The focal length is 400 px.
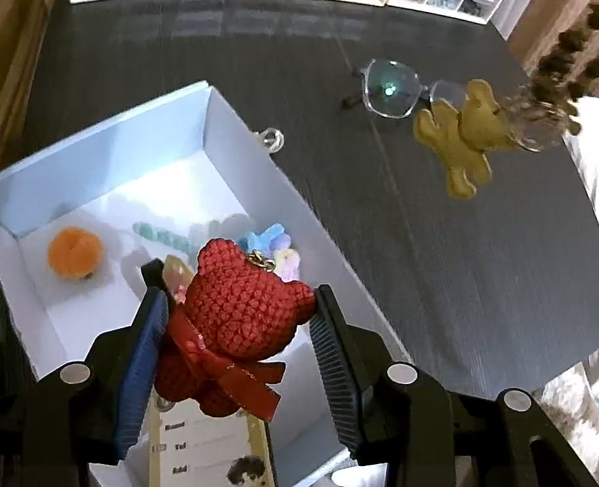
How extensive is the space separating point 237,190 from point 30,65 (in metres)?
0.51

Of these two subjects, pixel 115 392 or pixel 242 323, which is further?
pixel 242 323

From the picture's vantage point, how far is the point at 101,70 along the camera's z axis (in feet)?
0.94

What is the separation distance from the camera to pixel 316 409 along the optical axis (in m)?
0.24

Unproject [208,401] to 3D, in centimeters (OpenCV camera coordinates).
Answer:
(-2.4, 4.4, 10.4)

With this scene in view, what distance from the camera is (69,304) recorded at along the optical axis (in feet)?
0.72

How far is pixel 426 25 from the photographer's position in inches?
16.77

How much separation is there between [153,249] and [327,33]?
0.914ft

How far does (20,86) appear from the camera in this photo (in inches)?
18.28

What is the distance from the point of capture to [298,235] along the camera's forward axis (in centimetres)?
23.4

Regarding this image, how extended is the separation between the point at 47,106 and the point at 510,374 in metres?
0.44

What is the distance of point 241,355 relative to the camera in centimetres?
10.1

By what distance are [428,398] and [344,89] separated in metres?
0.32

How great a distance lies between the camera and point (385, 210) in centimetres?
30.8

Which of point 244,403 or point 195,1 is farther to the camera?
point 195,1

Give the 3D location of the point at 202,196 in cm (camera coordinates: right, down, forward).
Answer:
(-6.6, -3.2, 26.9)

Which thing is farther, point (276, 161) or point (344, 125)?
point (344, 125)

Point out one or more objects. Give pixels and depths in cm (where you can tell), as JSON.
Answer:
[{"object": "pale blue open box", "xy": [105, 155], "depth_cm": 21.8}, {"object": "black table", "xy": [466, 293], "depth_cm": 30.4}, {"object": "small metal clasp", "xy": [273, 140]}, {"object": "red crocheted bear keychain", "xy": [237, 325], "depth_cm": 10.0}, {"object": "orange pompom", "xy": [76, 253], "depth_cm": 21.2}, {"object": "tan bear charm", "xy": [460, 142]}]
